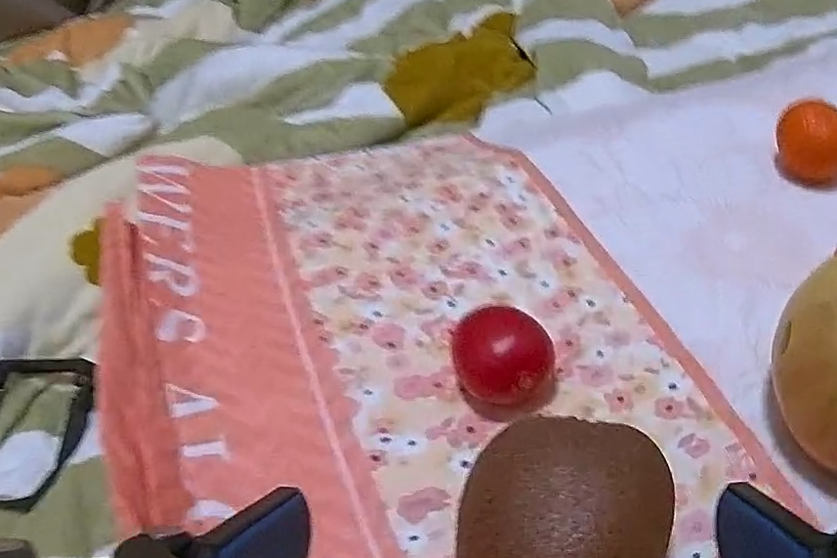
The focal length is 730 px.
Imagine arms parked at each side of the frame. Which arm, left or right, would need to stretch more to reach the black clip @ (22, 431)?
Right
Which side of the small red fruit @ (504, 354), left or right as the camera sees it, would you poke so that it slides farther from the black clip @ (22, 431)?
Left
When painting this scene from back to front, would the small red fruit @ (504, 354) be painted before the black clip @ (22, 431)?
No
